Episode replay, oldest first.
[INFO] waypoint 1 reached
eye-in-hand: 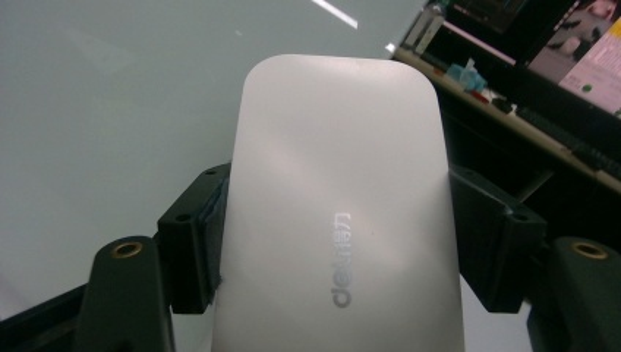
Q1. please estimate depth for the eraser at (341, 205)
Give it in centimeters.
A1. Roughly 8.7 centimeters from the viewpoint.

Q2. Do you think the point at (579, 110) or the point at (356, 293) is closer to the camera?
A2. The point at (356, 293), it seems.

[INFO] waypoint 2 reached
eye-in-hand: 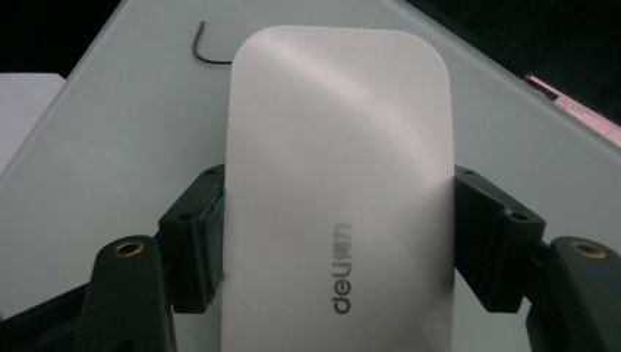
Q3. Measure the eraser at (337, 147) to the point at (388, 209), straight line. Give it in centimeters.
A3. Roughly 2.2 centimeters.

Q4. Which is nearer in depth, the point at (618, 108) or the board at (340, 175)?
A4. The board at (340, 175) is nearer.

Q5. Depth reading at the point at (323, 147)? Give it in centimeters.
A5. The camera is 8.7 centimeters from the point at (323, 147).

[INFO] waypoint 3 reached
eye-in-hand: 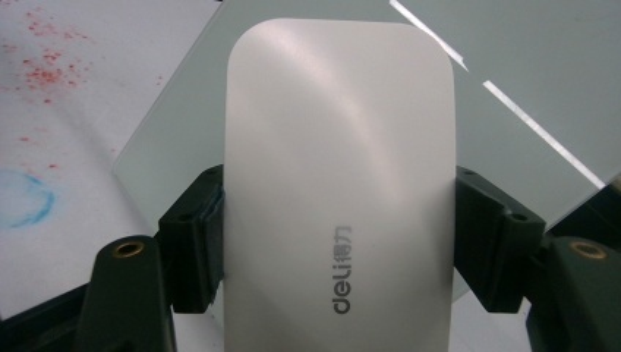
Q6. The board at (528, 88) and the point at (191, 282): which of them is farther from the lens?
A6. I'd go with the board at (528, 88).

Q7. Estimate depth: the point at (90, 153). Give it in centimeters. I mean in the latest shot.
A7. 24.1 centimeters.

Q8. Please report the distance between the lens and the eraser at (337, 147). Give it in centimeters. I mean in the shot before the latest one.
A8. Close to 8.7 centimeters.

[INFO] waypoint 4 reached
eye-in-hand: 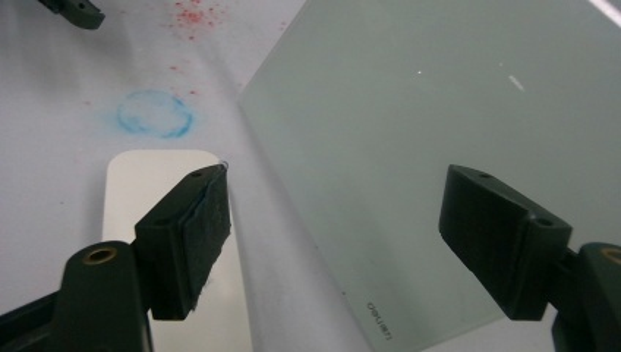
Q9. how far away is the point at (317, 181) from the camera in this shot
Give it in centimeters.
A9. Roughly 21.0 centimeters.

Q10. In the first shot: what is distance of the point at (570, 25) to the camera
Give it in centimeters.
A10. 115.6 centimeters or so.

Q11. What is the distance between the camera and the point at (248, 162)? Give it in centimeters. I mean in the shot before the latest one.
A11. The depth is 8.5 centimeters.

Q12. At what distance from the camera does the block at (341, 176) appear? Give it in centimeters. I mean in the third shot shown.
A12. About 8.5 centimeters from the camera.

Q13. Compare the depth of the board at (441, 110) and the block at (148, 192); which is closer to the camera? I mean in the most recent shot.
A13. The board is nearer the lens.

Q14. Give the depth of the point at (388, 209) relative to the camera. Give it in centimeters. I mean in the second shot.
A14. Estimated at 8.7 centimeters.

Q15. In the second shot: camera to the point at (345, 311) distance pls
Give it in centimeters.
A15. That's 8.4 centimeters.

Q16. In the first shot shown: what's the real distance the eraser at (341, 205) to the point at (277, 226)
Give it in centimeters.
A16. Best guess: 1.8 centimeters.

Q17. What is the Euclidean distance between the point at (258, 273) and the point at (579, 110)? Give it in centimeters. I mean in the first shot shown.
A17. About 152.8 centimeters.

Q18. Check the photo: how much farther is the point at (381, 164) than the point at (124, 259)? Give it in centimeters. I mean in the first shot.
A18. 2.8 centimeters, approximately.

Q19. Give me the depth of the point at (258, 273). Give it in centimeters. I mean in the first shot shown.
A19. It's roughly 8.3 centimeters from the lens.

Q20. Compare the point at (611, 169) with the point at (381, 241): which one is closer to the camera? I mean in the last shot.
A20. The point at (611, 169) is nearer.

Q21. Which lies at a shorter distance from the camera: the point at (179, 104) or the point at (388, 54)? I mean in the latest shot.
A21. The point at (388, 54) is the nearer one.

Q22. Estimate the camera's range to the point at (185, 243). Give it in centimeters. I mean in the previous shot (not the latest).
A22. It's roughly 6.9 centimeters from the lens.

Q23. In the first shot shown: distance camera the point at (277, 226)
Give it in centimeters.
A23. 8.6 centimeters or so.

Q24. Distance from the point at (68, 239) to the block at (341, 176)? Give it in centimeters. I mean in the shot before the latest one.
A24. Roughly 19.6 centimeters in a straight line.

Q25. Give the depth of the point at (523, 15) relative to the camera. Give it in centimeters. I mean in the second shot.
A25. Its depth is about 145.3 centimeters.

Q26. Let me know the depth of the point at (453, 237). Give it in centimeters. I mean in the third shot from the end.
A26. The depth is 8.8 centimeters.

